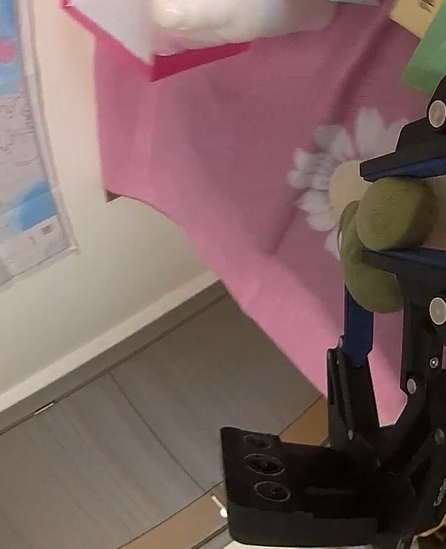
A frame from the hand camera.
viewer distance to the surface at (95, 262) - 86.3 cm
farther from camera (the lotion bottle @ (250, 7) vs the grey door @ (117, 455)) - the grey door
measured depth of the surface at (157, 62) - 19.8 cm
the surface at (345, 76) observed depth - 18.5 cm
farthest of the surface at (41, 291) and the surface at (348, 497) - the surface at (41, 291)
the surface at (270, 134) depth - 27.7 cm
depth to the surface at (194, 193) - 44.5 cm
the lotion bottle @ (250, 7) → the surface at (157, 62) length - 8.2 cm
